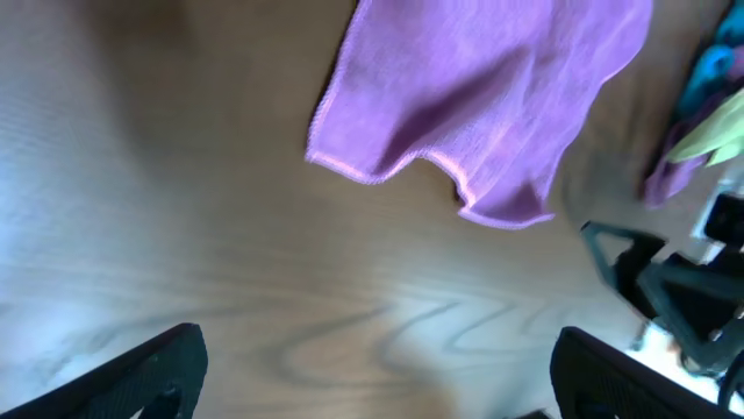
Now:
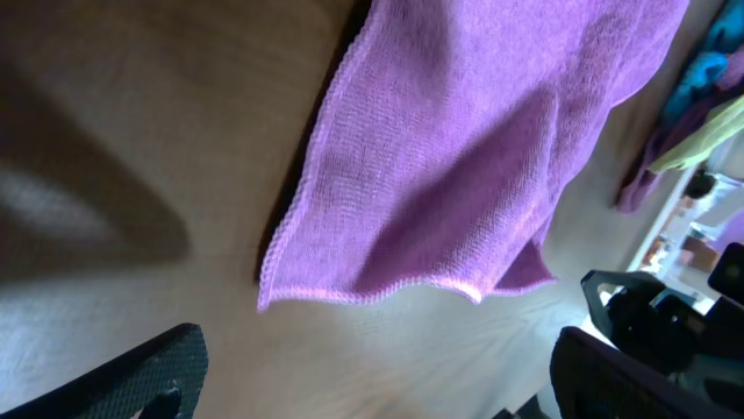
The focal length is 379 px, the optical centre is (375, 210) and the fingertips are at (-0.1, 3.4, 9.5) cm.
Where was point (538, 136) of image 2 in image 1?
[514, 76]
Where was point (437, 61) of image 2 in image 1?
[427, 10]
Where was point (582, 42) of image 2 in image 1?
[553, 13]
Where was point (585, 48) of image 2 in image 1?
[555, 17]
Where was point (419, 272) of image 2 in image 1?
[420, 148]
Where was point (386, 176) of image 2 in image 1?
[394, 85]
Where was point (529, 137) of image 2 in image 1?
[506, 76]
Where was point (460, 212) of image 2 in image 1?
[451, 120]
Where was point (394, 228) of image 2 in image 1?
[402, 130]
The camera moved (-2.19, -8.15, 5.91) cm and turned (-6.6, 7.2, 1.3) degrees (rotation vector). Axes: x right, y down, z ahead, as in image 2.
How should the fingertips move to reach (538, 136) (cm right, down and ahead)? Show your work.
Same point in image 1: (514, 76)
Lens distortion: small
Without the rotation = (514, 76) rotated by (6.6, -7.2, -1.3) degrees = (464, 28)
Parallax in y = 28 - 136 = -108 px
Pixels from centre = 28 - 210 = -182 px
Depth = (focal length * move down - pixels from centre * move ahead) / parallax = (379 * (-8.15) - (-182) * 5.91) / (-108) = (-3088.85 - (-1075.62)) / (-108) = -2013.23 / (-108) = 18.6 cm
Right of the camera = (x - centre x) * depth / focal length = (538 - 375) * 18.6 / 379 = 8.0 cm
Down from the camera = (y - centre y) * depth / focal length = (136 - 210) * 18.6 / 379 = -3.6 cm
From the fingertips = (right, down, depth) - fingertips = (8.0, -3.6, 18.6) - (-0.1, 3.4, 9.5) = (8.1, -7.0, 9.1) cm
If I closed now, would that point be between the fingertips? no
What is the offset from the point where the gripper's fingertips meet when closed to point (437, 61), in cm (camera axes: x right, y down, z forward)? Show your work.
Same point in image 1: (427, 10)
Lens distortion: small
Without the rotation = (427, 10) rotated by (6.6, -7.2, -1.3) degrees = (376, -48)
Parallax in y = -48 - 61 = -109 px
Pixels from centre = -48 - 210 = -258 px
Depth = (focal length * move down - pixels from centre * move ahead) / parallax = (379 * (-8.15) - (-258) * 5.91) / (-109) = (-3088.85 - (-1524.78)) / (-109) = -1564.07 / (-109) = 14.3 cm
Right of the camera = (x - centre x) * depth / focal length = (437 - 375) * 14.3 / 379 = 2.3 cm
Down from the camera = (y - centre y) * depth / focal length = (61 - 210) * 14.3 / 379 = -5.6 cm
From the fingertips = (right, down, depth) - fingertips = (2.3, -5.6, 14.3) - (-0.1, 3.4, 9.5) = (2.4, -9.0, 4.8) cm
If I closed now, would that point be between the fingertips? no
